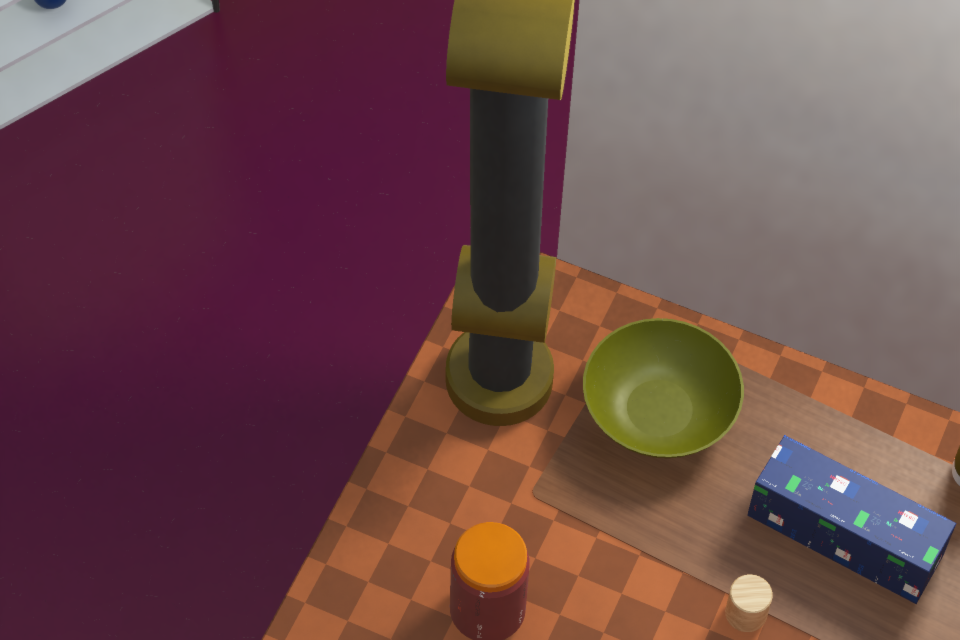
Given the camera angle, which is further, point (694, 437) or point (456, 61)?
point (694, 437)

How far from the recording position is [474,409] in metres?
2.644

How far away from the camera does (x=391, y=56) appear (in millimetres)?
4000

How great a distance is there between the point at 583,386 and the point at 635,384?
8.3 centimetres

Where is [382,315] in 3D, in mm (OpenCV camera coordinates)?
(-149, -7, 3730)

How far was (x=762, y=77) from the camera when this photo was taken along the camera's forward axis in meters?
2.850

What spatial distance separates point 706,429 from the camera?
2.652m

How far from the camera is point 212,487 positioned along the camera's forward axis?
3564mm

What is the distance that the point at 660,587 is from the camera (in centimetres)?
256.5

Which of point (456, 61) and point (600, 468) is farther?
point (600, 468)

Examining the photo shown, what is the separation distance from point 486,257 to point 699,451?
0.366 meters

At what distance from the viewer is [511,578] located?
7.943 ft

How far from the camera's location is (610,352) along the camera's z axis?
2.678 m

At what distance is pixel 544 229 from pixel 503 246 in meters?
1.461

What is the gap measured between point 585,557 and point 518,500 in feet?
0.320

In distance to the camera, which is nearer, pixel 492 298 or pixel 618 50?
pixel 492 298

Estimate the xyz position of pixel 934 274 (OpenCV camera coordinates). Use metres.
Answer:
(0.562, -0.056, 3.011)
